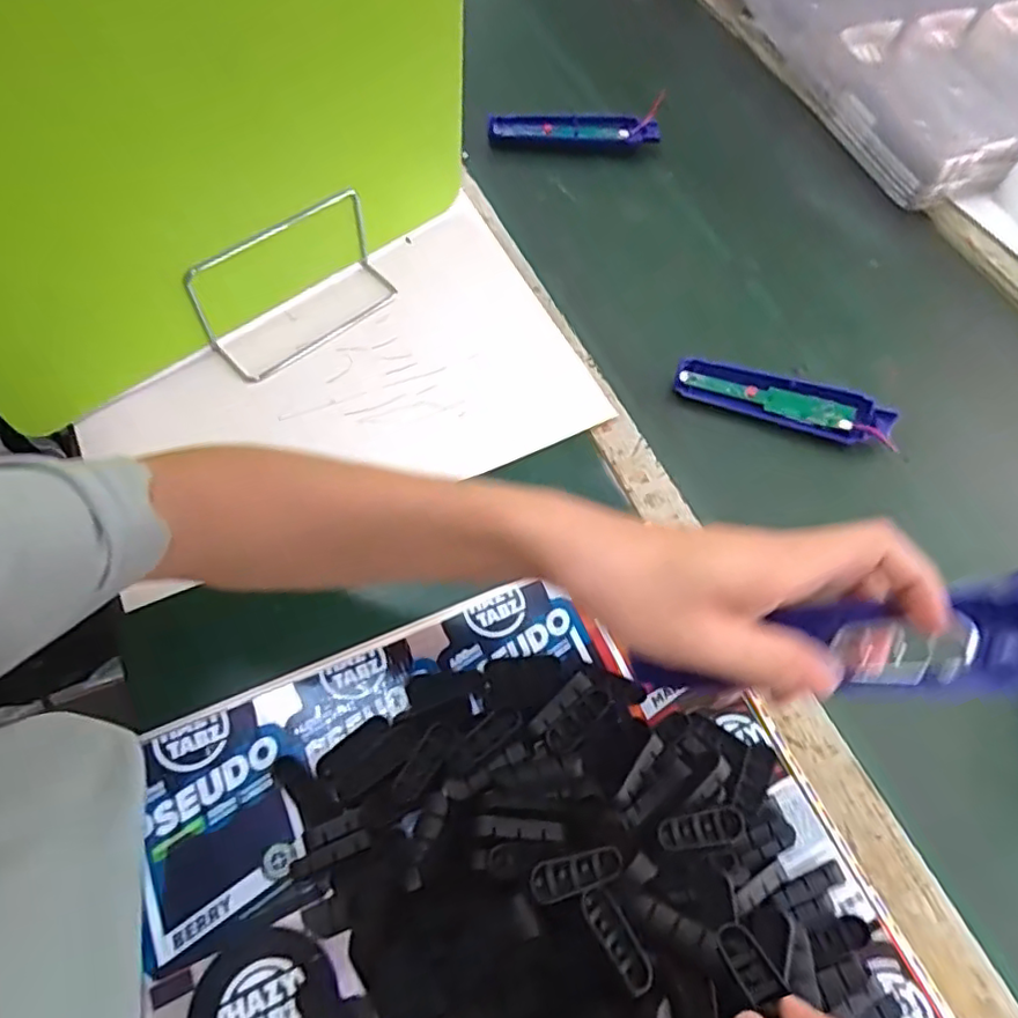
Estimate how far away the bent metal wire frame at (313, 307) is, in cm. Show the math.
Endpoints: (203, 333), (368, 250)
Real size ≈ 14.1 cm
Size in the image = √((368 − 203)² + (333 − 250)²) = 185 px
Focal length ≈ 680 px
Depth = focal length × real size / size in the image = 680 × 14.1 / 185 = 51.8 cm
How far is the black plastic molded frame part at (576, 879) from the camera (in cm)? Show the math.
Endpoints: (530, 889), (623, 861)
Real size ≈ 4.7 cm
Size in the image = √((623 − 530)² + (889 − 861)²) = 97 px
Depth = focal length × real size / size in the image = 680 × 4.7 / 97 = 32.9 cm
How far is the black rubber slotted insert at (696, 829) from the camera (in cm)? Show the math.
Endpoints: (657, 834), (745, 824)
Real size ≈ 4.7 cm
Size in the image = √((745 − 657)² + (834 − 824)²) = 89 px
Depth = focal length × real size / size in the image = 680 × 4.7 / 89 = 35.9 cm
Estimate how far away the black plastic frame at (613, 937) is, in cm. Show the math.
Endpoints: (589, 891), (648, 990)
Real size ≈ 5.6 cm
Size in the image = √((648 − 589)² + (990 − 891)²) = 115 px
Depth = focal length × real size / size in the image = 680 × 5.6 / 115 = 33.1 cm
